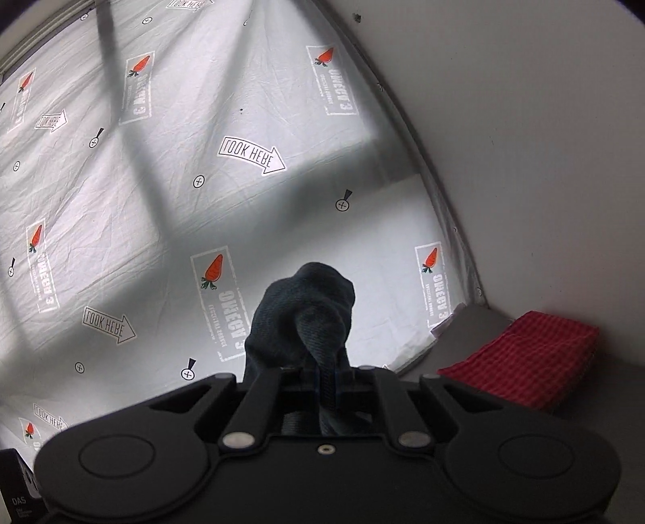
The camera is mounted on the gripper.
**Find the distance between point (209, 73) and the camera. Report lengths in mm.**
518 mm

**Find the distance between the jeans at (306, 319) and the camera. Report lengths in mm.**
119 mm

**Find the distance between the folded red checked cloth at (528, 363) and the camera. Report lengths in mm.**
389 mm

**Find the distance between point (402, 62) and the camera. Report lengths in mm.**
504 mm

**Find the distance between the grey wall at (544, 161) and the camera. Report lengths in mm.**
350 mm

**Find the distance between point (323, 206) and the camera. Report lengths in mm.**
599 mm

